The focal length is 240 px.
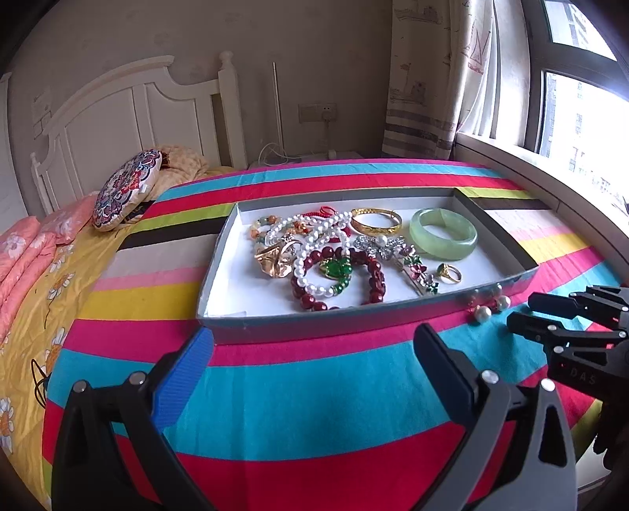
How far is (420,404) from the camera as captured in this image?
4.53 inches

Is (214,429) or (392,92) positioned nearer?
(214,429)

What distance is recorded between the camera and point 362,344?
154mm

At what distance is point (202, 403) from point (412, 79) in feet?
3.231

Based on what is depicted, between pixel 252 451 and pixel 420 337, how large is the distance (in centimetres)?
10.9

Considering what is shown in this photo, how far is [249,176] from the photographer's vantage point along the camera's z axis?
1.412 ft

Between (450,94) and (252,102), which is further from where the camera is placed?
(252,102)

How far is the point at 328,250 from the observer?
21.7 centimetres

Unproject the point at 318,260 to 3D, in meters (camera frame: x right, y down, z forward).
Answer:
(0.004, 0.001, 0.215)

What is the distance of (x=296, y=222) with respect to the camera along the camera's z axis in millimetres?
260

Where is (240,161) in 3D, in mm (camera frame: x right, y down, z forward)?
(-330, -443, 1000)

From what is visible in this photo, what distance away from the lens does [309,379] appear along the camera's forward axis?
0.448ft

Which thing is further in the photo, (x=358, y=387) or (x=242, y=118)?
(x=242, y=118)

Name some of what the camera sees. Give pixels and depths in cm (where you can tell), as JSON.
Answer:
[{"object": "gold ring", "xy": [448, 272]}, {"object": "shallow grey box", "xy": [354, 317], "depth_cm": 14.4}, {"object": "green jade bangle", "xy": [443, 233]}, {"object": "gold bangle", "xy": [376, 221]}, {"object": "window sill", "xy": [550, 185]}, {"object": "round patterned cushion", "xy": [128, 189], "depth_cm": 59.1}]

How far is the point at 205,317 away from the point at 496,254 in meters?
0.279

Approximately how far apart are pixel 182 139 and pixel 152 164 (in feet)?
1.036

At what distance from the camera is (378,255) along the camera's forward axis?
218 millimetres

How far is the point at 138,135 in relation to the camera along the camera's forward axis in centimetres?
81.2
